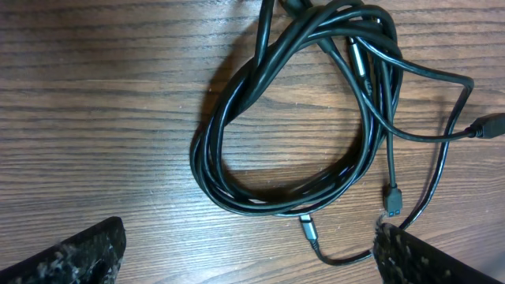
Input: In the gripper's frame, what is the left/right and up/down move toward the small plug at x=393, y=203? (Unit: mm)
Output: 125 mm to the right, 76 mm down.
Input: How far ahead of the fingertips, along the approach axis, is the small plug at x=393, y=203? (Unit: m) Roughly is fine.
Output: 0.11 m.
